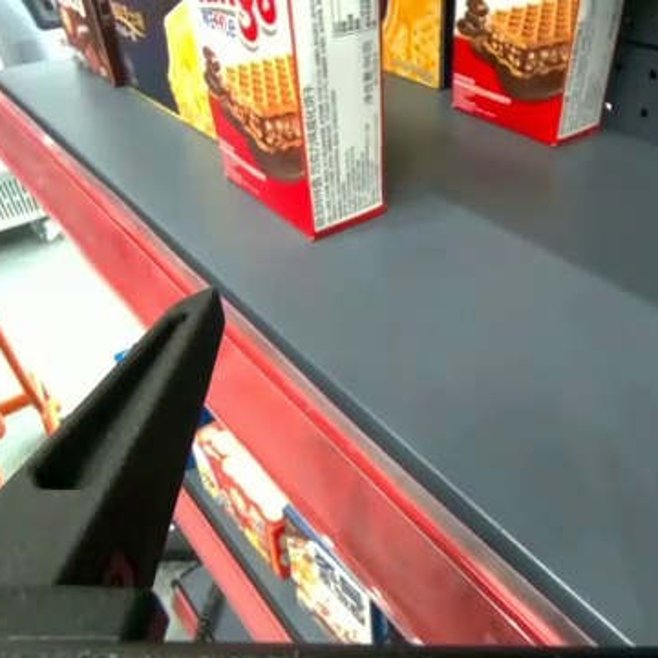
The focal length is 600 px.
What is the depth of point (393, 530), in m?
0.186
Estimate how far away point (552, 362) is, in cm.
23.6
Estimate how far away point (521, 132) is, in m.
0.409
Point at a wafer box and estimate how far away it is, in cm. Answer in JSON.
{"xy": [532, 44], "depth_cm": 37.3}
